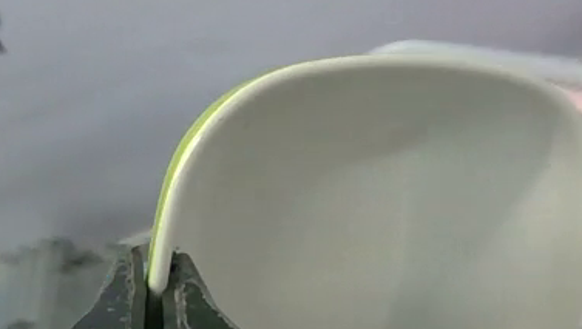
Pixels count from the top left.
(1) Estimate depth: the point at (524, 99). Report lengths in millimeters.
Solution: About 156 mm
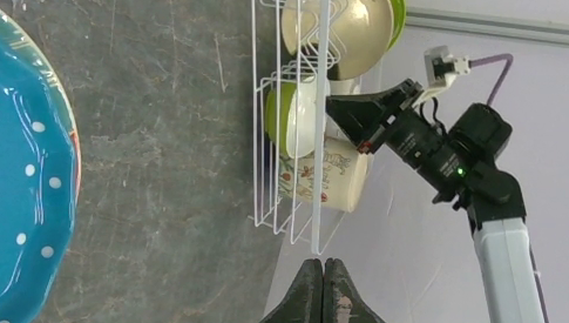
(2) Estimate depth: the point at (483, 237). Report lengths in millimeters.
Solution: About 566 mm
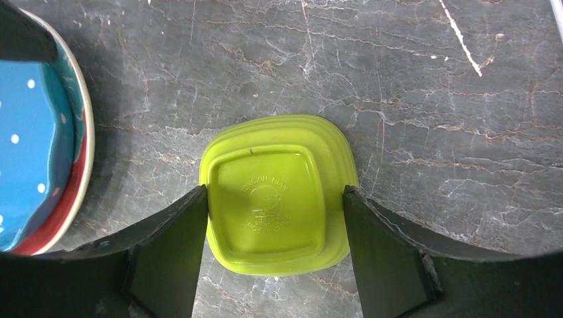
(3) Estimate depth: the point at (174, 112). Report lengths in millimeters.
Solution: About 221 mm
